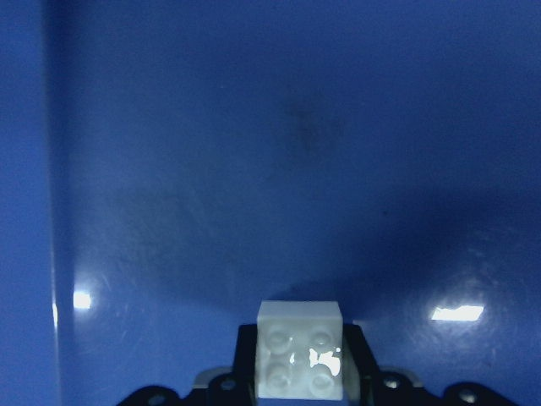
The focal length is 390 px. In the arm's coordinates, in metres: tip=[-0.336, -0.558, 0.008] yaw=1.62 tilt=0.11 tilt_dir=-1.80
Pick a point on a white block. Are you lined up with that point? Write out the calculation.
White block: at (301, 347)
Going straight down, the gripper lands at: (303, 345)
Gap right in the image ≈ 0.000 m
Gap up in the image ≈ 0.006 m
Image right, in the arm's axes = (cos(yaw), sin(yaw)) = (cos(1.62), sin(1.62)) = (-0.049, 0.999)
Image up, in the arm's axes = (-sin(yaw), cos(yaw)) = (-0.999, -0.049)
Move = gap right × image right + gap up × image up = 0.000 × (-0.049, 0.999) + 0.006 × (-0.999, -0.049) = (-0.006, 0.000) m
New position = tip + move = (-0.336, -0.558) + (-0.006, 0.000) = (-0.342, -0.558) m
Length of the move = √((-0.006)² + 0.000²) = 0.006 m
Lined up (within 0.02 m)? 0.006 < 0.02, so yes
